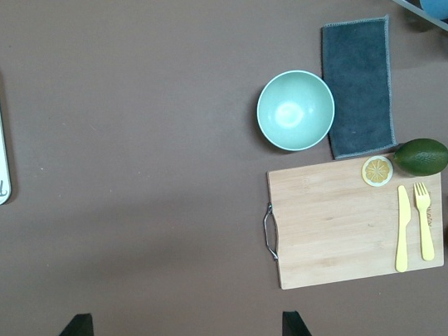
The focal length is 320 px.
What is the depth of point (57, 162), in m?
0.599
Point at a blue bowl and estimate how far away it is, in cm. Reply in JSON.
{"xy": [295, 108], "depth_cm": 58.5}
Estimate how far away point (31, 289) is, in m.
0.632
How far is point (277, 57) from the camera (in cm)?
58.1
